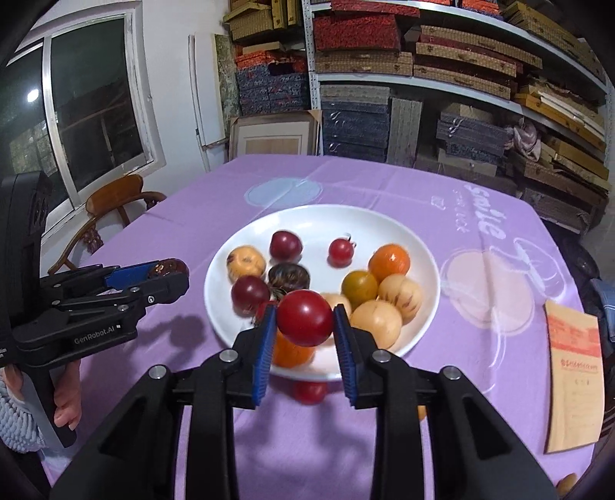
**Question:** Estimate depth: the surface at <227, 169>.
A) 66.6 centimeters
B) 35.5 centimeters
C) 233.8 centimeters
D) 124.8 centimeters
**Answer:** A

**Question:** What's the depth to the surface at <343, 207>?
A) 16.3 centimeters
B) 34.3 centimeters
C) 7.7 centimeters
D) 72.2 centimeters
**Answer:** B

**Question:** From where the camera stands, is the surface at <167, 299> or the surface at <232, 271> closer?
A) the surface at <232, 271>
B) the surface at <167, 299>
**Answer:** B

**Question:** How long would a straight line from the surface at <227, 169> to the surface at <343, 207> be?
A) 47.4 centimeters
B) 21.9 centimeters
C) 10.1 centimeters
**Answer:** A

**Question:** Distance of the surface at <375, 265> from camera < 40 centimeters?
A) No
B) Yes
**Answer:** B

